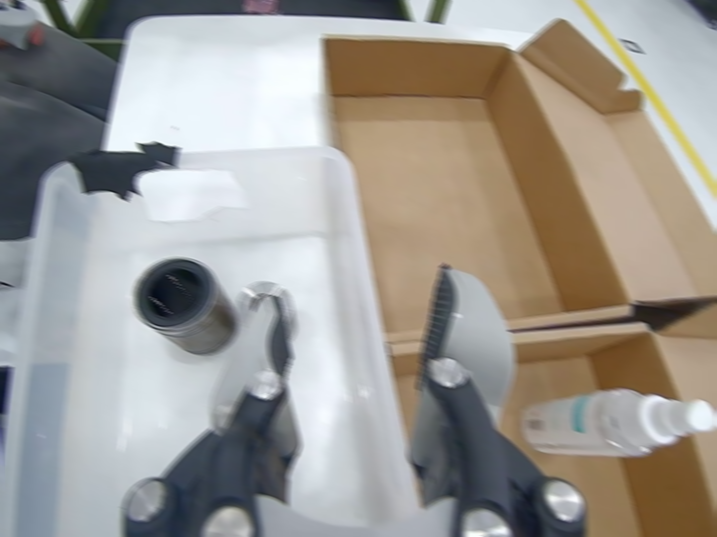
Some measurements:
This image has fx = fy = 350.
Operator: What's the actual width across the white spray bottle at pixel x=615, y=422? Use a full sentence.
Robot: Width-wise, the white spray bottle at pixel x=615, y=422 comes in at 41 mm.
